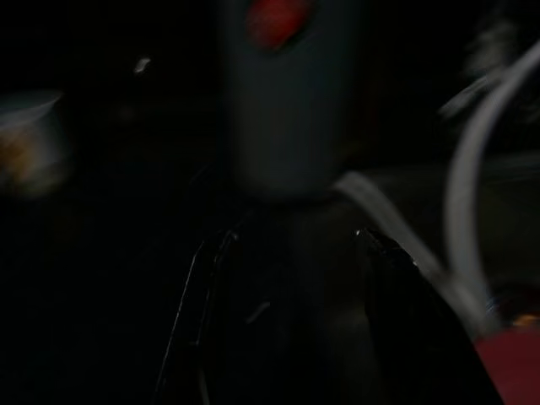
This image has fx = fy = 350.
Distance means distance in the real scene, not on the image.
The distance from the spot at (162,380) to the spot at (275,213) is 27 cm.
The estimated distance from the spot at (310,30) to the spot at (5,174) is 31 cm.
From the look of it, the spot at (4,133) is 31 cm from the camera.
Relative to the camera, the spot at (162,380) sits at a depth of 6 cm.
Straight-line distance, the spot at (4,133) to the spot at (281,321): 30 cm.
As for the spot at (310,30) and the spot at (62,178), the farther away is the spot at (62,178).
